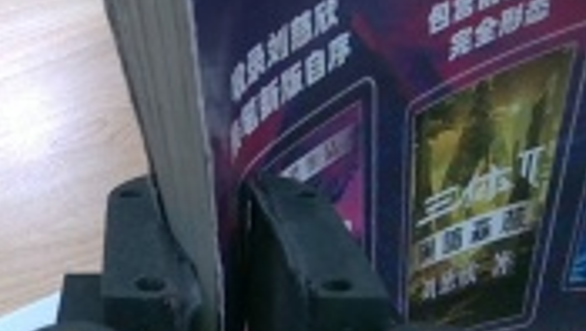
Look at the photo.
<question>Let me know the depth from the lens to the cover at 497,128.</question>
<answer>The camera is 15.1 centimeters from the cover at 497,128.</answer>
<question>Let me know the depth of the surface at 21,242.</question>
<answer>The camera is 27.4 centimeters from the surface at 21,242.</answer>
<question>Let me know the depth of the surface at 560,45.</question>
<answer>The camera is 14.5 centimeters from the surface at 560,45.</answer>
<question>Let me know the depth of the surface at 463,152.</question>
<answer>The camera is 15.0 centimeters from the surface at 463,152.</answer>
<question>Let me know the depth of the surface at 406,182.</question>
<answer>The camera is 14.4 centimeters from the surface at 406,182.</answer>
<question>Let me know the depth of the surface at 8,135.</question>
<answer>The camera is 32.6 centimeters from the surface at 8,135.</answer>
